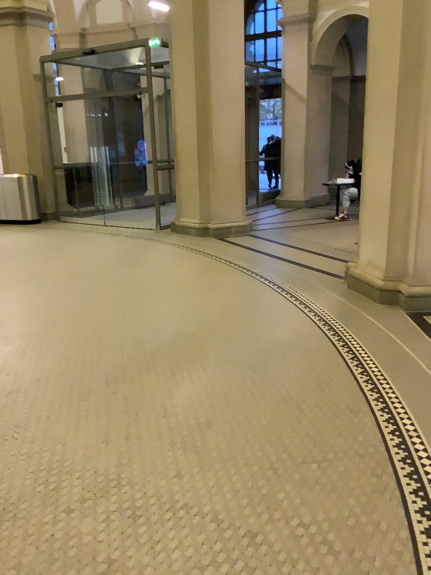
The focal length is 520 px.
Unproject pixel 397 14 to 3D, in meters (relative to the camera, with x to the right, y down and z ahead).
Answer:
(1.56, -2.32, 4.38)

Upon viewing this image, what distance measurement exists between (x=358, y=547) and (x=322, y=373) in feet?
5.09

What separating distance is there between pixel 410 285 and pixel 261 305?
1381mm

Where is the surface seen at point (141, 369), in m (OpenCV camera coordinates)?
(-0.52, 0.57, 3.64)

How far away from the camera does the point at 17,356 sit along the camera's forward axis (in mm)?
3889

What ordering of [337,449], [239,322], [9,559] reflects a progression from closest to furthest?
[9,559], [337,449], [239,322]

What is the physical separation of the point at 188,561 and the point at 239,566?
19 centimetres

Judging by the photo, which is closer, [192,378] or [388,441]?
[388,441]

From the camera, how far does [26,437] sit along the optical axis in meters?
2.81

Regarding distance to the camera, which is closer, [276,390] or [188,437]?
[188,437]

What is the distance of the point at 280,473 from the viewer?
2.45 metres

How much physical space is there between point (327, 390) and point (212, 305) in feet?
6.26

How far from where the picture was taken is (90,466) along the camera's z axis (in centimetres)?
254

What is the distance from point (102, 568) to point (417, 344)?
2848mm

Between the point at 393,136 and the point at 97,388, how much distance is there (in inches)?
132

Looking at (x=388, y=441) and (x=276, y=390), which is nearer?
(x=388, y=441)

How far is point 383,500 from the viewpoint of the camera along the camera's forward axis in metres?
2.25

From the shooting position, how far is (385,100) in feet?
15.3

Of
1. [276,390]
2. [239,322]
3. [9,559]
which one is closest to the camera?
[9,559]

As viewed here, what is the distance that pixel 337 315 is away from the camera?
462 centimetres

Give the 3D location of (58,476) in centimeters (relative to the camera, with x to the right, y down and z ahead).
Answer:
(-74, 90, 246)

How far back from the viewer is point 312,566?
192 cm

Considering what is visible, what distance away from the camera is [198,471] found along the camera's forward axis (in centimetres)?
249
